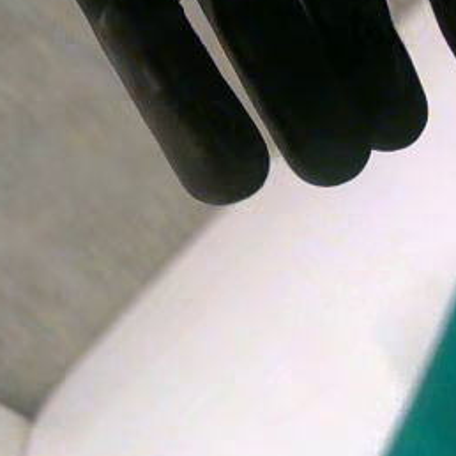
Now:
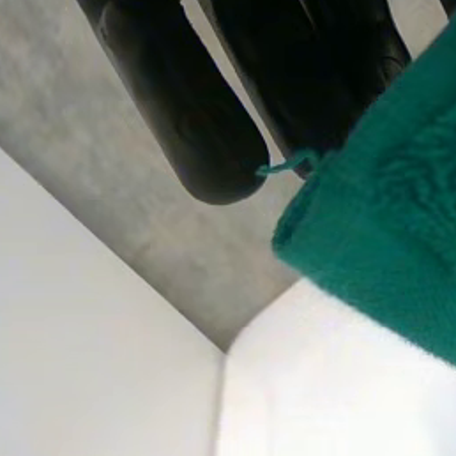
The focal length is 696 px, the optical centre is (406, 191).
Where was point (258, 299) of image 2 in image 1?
[65, 359]
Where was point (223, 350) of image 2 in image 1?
[29, 418]
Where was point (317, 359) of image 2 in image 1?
[110, 424]
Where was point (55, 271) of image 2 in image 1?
out of view
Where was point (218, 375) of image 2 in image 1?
[22, 450]
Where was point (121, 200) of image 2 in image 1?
out of view
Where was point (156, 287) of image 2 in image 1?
out of view
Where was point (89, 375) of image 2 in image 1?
out of view
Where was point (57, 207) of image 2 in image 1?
out of view
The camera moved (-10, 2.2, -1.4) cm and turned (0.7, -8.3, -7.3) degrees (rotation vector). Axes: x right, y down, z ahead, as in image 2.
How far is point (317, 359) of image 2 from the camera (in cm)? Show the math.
Match in image 1: (110, 424)
Lens distortion: small
Corrected for the turn = (110, 424) rotated by (-0.7, 8.3, 7.3) degrees = (196, 390)
Parallax in x = 196 - 317 = -121 px
Pixels from centre = 196 - 406 = -210 px
Depth = (focal length × move right - pixels from centre × move ahead) / parallax = (696 × (-10) - (-210) × (-1.4)) / (-121) = (-6960 - 294) / (-121) = -7254 / (-121) = 60.0 cm
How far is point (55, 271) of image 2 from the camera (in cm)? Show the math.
Match in image 1: out of view, so can't triangulate
Estimated depth ≈ 59.7 cm
